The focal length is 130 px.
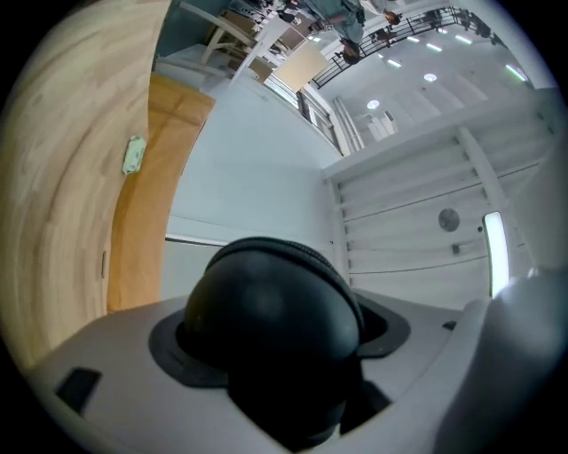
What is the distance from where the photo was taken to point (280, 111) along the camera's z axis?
1.583 m

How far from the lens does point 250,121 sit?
45.06 inches

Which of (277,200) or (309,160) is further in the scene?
(309,160)

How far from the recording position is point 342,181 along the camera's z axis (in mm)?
1870

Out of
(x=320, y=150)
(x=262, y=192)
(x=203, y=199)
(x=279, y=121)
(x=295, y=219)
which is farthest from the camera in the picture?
(x=320, y=150)

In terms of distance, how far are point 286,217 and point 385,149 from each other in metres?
1.415

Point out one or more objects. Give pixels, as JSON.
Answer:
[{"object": "rounded case", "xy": [265, 328]}]

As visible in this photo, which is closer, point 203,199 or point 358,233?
point 203,199

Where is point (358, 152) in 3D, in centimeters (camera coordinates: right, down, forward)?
(96.0, -95.4, 146.5)

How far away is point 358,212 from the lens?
1.647m

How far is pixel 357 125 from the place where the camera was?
3786mm

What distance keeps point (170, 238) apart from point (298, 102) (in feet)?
13.104

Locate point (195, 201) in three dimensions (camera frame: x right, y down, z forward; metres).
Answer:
(-0.524, -0.142, 0.696)

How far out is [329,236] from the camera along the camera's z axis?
1639mm

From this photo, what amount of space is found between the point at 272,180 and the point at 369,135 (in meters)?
4.531

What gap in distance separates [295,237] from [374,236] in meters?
1.020

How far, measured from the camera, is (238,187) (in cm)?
92.2

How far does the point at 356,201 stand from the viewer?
5.528 feet
